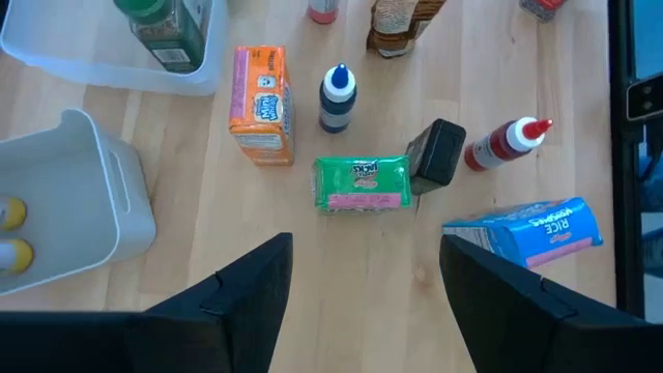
- With x increasing toward the image's left edge, which of the green packet near (x=357, y=182) or the red-capped bottle near (x=519, y=135) has the smaller x?
= the red-capped bottle
- If you listed the objects in the order a Hebrew reader scans a line, which comes last, the green packet near (x=357, y=182) or the red-capped bottle near (x=519, y=135)?
= the green packet
